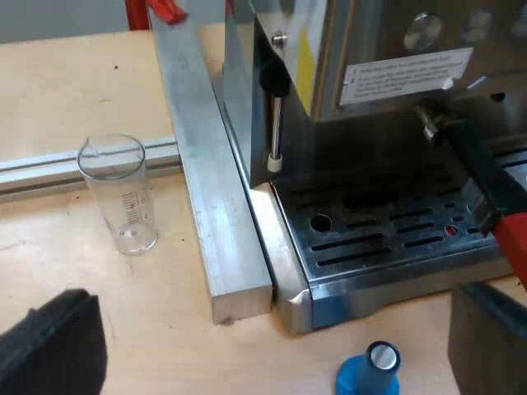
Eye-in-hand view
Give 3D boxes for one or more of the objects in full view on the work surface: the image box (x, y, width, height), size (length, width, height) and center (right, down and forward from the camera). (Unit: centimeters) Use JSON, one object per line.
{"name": "metal bar", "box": [149, 10, 124, 313], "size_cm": [39.8, 5.7, 5.1], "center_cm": [-6.8, -5.6, 53.7]}
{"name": "clear measuring cup", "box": [77, 134, 81, 120], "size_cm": [5.1, 5.0, 11.3], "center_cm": [-12.4, 0.2, 44.8]}

